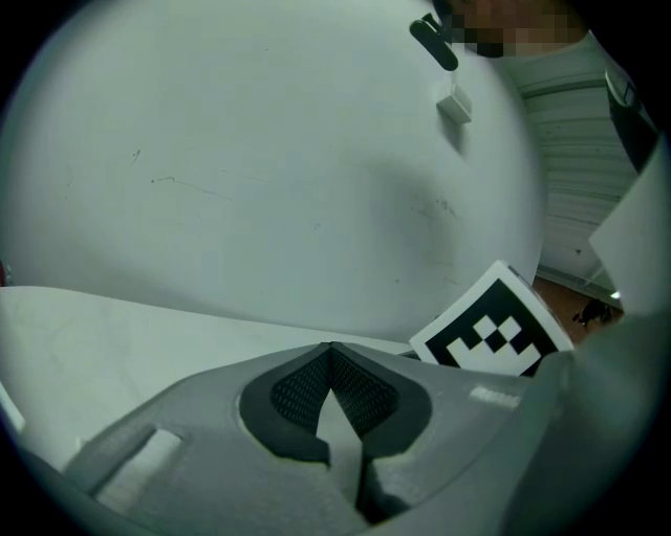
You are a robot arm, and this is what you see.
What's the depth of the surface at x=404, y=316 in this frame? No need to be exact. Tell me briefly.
The distance between the lens and the surface at x=404, y=316 is 34 cm.
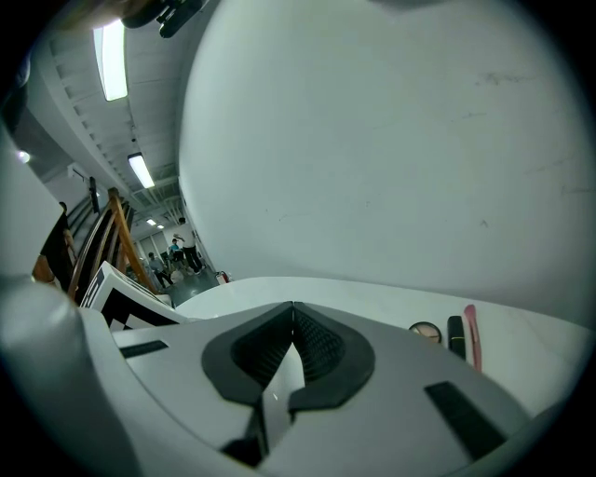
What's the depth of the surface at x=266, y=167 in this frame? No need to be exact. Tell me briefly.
The distance between the lens and the surface at x=266, y=167 is 38 cm.
